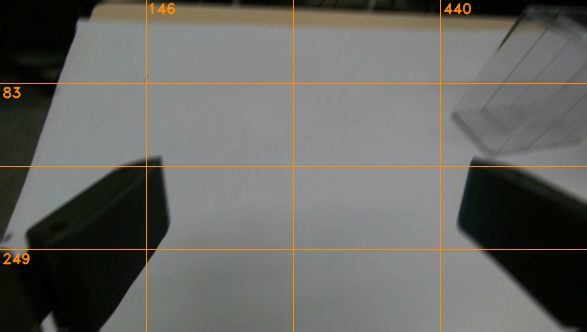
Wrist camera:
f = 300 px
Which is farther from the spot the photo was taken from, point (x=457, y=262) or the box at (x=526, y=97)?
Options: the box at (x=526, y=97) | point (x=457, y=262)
the box at (x=526, y=97)
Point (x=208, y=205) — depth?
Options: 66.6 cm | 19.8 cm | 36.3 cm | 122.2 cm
19.8 cm
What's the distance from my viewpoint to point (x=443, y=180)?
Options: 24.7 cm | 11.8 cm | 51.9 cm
24.7 cm
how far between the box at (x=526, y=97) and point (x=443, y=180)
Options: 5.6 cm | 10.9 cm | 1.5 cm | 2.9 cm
10.9 cm
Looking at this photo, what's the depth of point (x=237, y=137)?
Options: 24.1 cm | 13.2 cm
24.1 cm
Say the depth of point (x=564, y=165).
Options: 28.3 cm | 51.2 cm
28.3 cm
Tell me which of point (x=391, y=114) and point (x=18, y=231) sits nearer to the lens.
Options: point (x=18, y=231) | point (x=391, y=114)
point (x=18, y=231)
